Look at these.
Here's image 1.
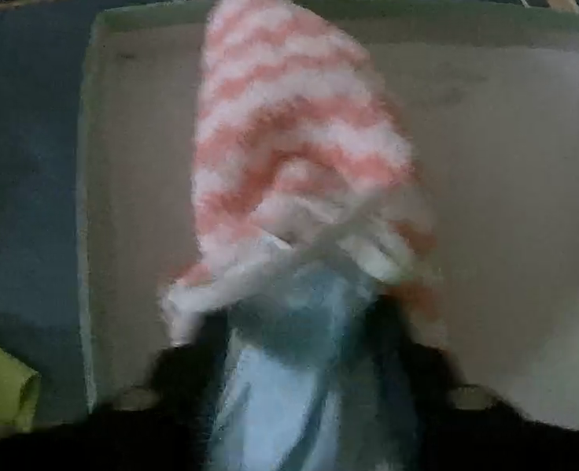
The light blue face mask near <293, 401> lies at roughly 12.4 centimeters from the camera.
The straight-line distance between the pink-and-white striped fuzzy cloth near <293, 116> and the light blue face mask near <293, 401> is 8.2 centimeters.
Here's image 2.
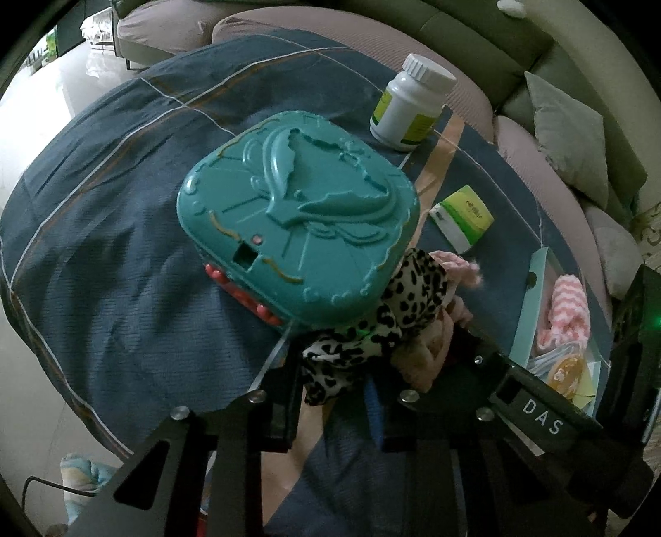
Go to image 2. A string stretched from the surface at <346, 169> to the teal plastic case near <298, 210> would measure 2.8 centimeters.
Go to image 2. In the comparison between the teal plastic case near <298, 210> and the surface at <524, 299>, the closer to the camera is the teal plastic case near <298, 210>.
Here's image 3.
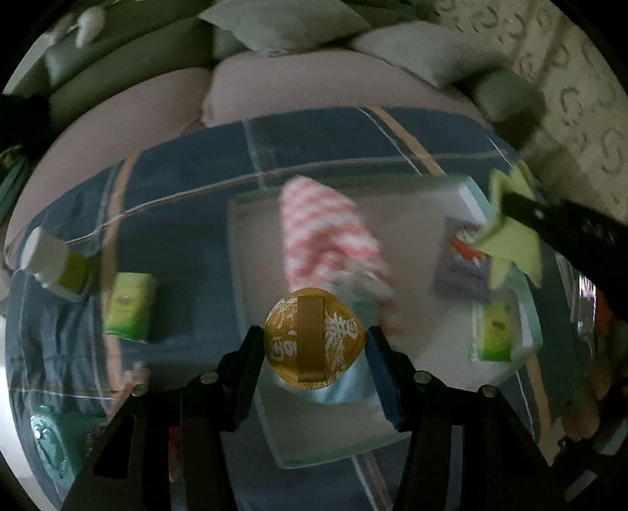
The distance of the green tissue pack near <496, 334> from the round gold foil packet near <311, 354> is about 19.0 centimeters.
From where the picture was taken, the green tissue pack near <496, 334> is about 17.5 centimeters away.
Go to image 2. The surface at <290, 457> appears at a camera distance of 11.5 centimeters.
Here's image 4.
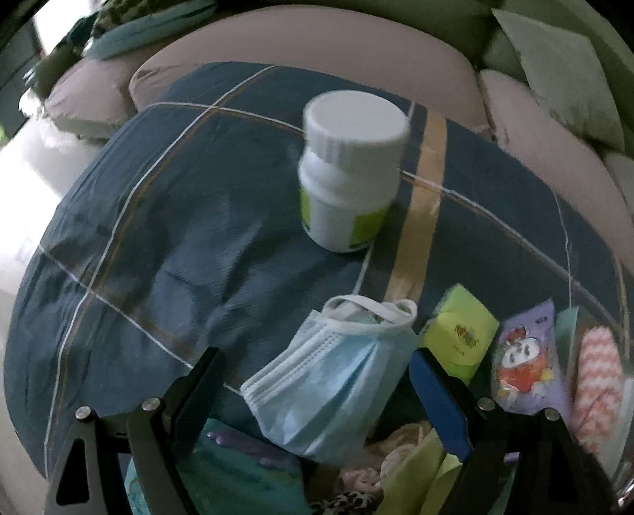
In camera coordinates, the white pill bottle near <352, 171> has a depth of 11.7 centimeters.
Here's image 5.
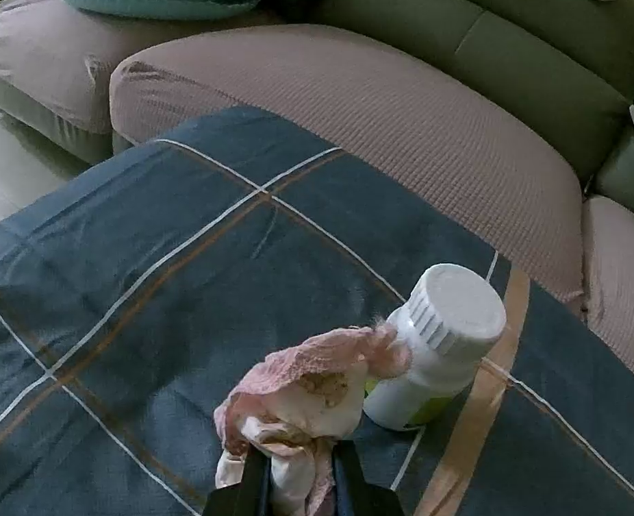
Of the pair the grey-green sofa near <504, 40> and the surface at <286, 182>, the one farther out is the grey-green sofa near <504, 40>.
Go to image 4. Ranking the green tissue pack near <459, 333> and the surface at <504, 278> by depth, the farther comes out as the surface at <504, 278>.
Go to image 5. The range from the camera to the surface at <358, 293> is 30.4 centimeters.
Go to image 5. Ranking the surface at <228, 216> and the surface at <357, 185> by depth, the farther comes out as the surface at <357, 185>.
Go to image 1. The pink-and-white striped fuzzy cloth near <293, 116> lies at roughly 14.2 centimeters from the camera.
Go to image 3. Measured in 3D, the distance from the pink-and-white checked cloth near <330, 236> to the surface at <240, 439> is 17.8 centimeters.
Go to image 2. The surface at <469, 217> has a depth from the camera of 19.2 centimeters.
